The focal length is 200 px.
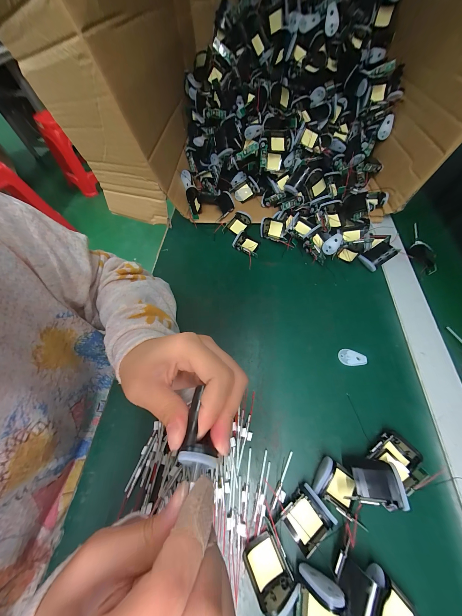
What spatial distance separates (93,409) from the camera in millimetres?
270

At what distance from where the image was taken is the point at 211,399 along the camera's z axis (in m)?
0.122

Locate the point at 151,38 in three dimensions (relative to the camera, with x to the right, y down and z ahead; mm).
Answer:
(-148, -501, 381)

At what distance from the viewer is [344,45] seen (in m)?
0.387

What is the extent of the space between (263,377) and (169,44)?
68.8 centimetres

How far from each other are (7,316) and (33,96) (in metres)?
2.509

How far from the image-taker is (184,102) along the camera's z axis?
48.1 centimetres

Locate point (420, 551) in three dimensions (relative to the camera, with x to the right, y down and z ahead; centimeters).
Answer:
(17.8, 22.8, 19.2)

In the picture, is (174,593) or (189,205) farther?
(189,205)

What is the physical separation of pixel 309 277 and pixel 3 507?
1.384ft

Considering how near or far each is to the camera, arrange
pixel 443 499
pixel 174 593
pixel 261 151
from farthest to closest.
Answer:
pixel 261 151, pixel 443 499, pixel 174 593

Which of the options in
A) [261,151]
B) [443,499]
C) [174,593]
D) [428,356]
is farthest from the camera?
[261,151]

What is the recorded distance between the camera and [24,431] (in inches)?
6.92

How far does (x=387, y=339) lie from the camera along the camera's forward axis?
11.46 inches

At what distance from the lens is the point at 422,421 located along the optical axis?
23.9 cm

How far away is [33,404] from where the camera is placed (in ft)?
0.592

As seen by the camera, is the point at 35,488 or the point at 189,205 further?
the point at 189,205

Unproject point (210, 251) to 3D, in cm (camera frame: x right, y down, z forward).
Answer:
(-4.0, -10.6, 38.8)

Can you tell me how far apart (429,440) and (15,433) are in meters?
0.410

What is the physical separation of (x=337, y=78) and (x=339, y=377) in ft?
1.910

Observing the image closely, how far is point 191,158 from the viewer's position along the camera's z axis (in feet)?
1.470

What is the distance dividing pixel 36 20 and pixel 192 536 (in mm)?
472

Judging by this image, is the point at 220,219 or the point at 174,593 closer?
the point at 174,593
